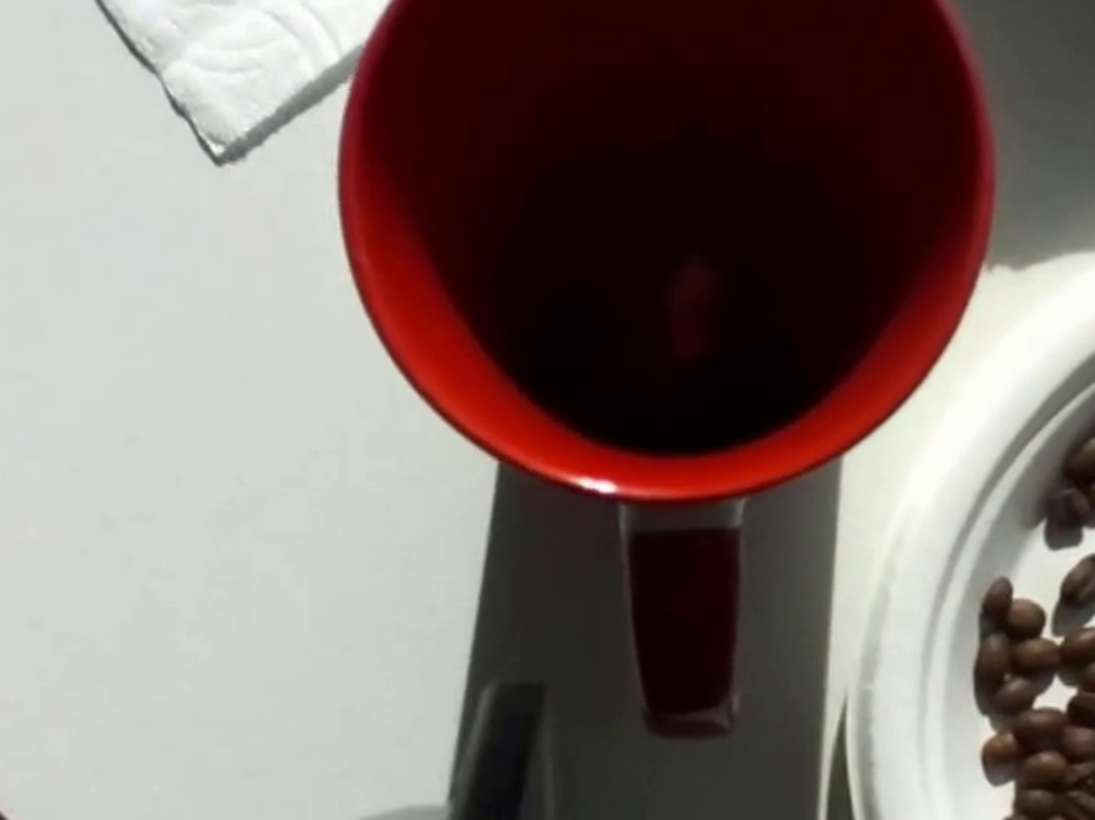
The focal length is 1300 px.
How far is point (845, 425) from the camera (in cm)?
17.4
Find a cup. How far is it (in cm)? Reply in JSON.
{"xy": [669, 174], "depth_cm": 24.3}
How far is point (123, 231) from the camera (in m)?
0.291
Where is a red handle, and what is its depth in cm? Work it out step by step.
Position in the image: (685, 538)
Opposite edges: (630, 617), (737, 617)
Apparent size = 737 - 630 = 107 px
True size: about 1.6 cm
Depth = focal length * true size / apparent size = 1300 * 1.6 / 107 = 19.4 cm
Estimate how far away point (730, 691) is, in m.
0.204
